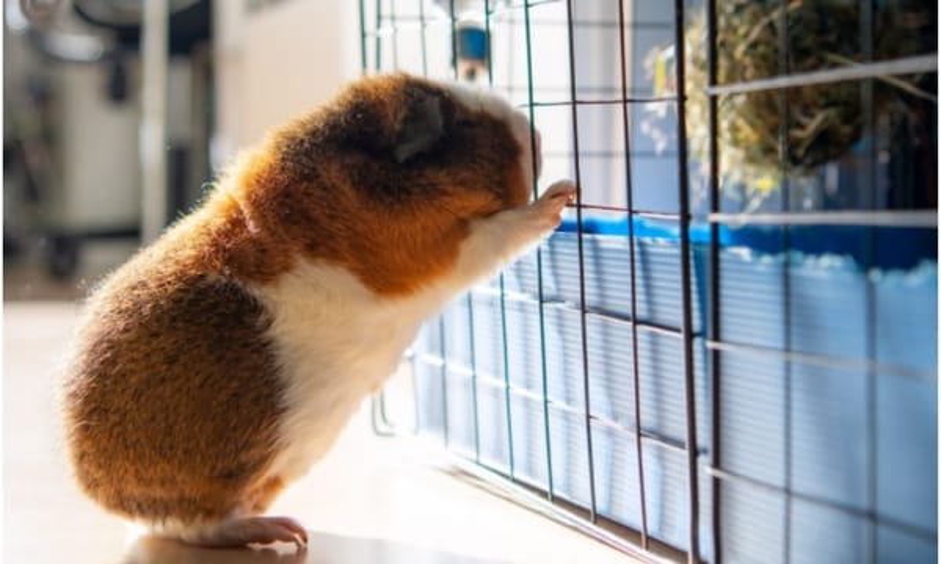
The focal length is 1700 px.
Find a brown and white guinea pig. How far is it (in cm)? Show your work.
Position in the image: (292, 300)
Endpoints: (94, 497), (504, 102)
Size in pixels = sqrt((504 - 94)^2 + (497 - 102)^2) = 569 px
Actual size: about 22.0 cm
Distance from the camera = focal length * actual size / size in pixels = 1700 * 22.0 / 569 = 65.7 cm
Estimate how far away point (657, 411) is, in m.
0.643
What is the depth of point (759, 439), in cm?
58.6
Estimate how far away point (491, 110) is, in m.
0.695
